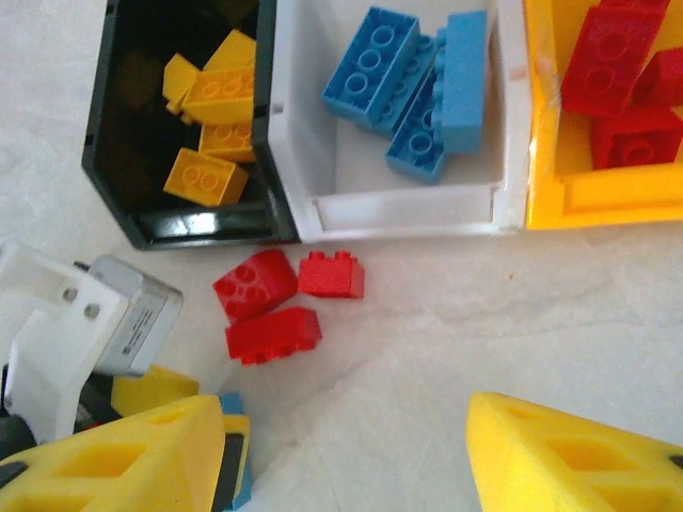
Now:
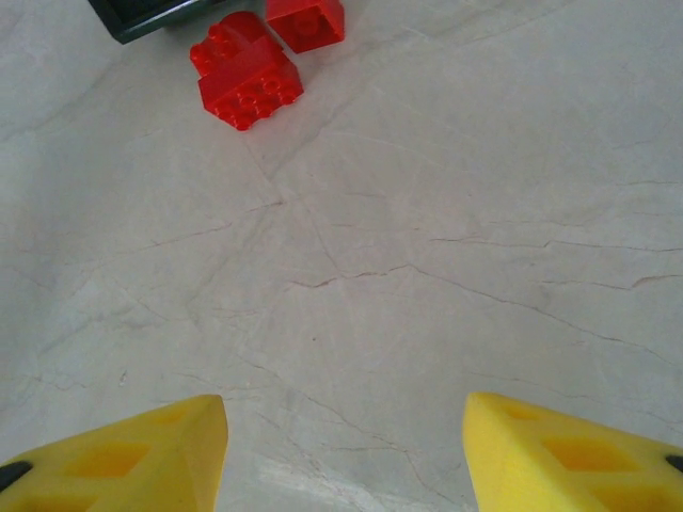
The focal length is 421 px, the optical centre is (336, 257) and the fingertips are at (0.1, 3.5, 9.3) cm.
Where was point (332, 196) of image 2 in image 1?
[345, 450]
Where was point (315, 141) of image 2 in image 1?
[331, 391]
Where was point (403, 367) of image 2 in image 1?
out of view
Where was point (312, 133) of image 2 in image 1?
[328, 382]
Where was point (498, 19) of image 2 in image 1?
[502, 323]
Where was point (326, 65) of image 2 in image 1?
[344, 318]
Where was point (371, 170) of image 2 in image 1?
[384, 434]
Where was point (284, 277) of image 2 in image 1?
out of view
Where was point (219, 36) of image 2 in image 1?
[248, 277]
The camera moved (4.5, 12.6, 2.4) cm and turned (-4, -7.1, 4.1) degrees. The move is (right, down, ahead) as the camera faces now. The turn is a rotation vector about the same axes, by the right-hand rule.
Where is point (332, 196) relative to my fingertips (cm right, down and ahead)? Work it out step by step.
In image 1: (345, 450)
Lens distortion: small
With the camera's turn undone = (345, 450) rotated by (4, 7.1, -4.1) degrees = (409, 415)
Parallax in y = 415 - 196 = 219 px
Pixels from centre = 415 - 257 = 158 px
Depth = (focal length · move down - pixels from centre · move ahead) / parallax = (421 · 12.6 - 158 · 2.4) / 219 = (5304.6 - 379.2) / 219 = 4925.4 / 219 = 22.5 cm
Right of the camera = (x - centre x) · depth / focal length = (332 - 336) · 22.5 / 421 = -0.2 cm
Down from the camera = (y - centre y) · depth / focal length = (196 - 257) · 22.5 / 421 = -3.3 cm
From the fingertips = (right, down, depth) - fingertips = (-0.2, -3.3, 22.5) - (0.1, 3.5, 9.3) = (-0.3, -6.8, 13.2) cm
Would the fingertips close on that exact spot? no
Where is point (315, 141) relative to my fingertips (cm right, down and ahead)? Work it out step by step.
In image 1: (331, 391)
Lens distortion: small
With the camera's turn undone = (331, 391) rotated by (4, 7.1, -4.1) degrees = (391, 358)
Parallax in y = 358 - 141 = 217 px
Pixels from centre = 358 - 257 = 101 px
Depth = (focal length · move down - pixels from centre · move ahead) / parallax = (421 · 12.6 - 101 · 2.4) / 217 = (5304.6 - 242.4) / 217 = 5062.2 / 217 = 23.3 cm
Right of the camera = (x - centre x) · depth / focal length = (315 - 336) · 23.3 / 421 = -1.2 cm
Down from the camera = (y - centre y) · depth / focal length = (141 - 257) · 23.3 / 421 = -6.4 cm
From the fingertips = (right, down, depth) - fingertips = (-1.2, -6.4, 23.3) - (0.1, 3.5, 9.3) = (-1.3, -9.9, 14.0) cm
Would the fingertips close on that exact spot? no
